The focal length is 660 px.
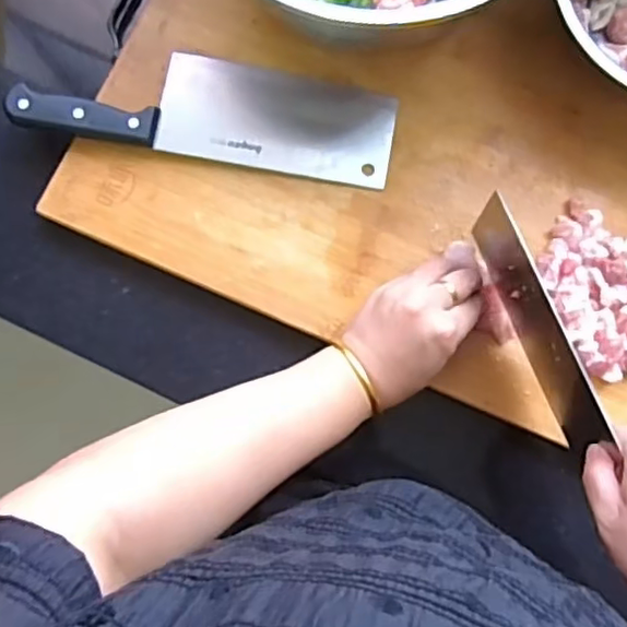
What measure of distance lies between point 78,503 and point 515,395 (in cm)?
29.9

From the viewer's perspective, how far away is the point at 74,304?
50.2 centimetres

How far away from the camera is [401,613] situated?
0.207m

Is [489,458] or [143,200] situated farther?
[489,458]

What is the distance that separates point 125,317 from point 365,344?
0.191 meters

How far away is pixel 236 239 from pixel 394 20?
18.8 centimetres

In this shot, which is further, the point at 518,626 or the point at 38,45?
the point at 38,45

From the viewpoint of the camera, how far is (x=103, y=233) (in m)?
0.485

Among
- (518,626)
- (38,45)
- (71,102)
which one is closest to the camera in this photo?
(518,626)

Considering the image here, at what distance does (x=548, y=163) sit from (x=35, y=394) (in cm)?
178.4

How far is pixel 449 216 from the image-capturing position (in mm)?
485

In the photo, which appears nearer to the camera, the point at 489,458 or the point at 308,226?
the point at 308,226

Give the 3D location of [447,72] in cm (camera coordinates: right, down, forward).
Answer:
(10.4, -18.7, 49.6)

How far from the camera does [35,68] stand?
54.6cm

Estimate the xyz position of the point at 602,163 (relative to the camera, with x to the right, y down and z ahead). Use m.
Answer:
(0.217, -0.114, 0.485)

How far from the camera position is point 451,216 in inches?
19.09

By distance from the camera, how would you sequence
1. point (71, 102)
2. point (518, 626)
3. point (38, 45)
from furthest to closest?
point (38, 45) > point (71, 102) > point (518, 626)

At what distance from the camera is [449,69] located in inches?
19.55

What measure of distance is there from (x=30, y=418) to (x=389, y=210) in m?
1.729

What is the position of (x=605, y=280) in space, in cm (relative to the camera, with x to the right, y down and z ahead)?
(20.5, -2.4, 45.8)

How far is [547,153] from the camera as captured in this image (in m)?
0.489

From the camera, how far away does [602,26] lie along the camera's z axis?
1.631 ft

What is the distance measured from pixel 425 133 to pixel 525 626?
0.358 m
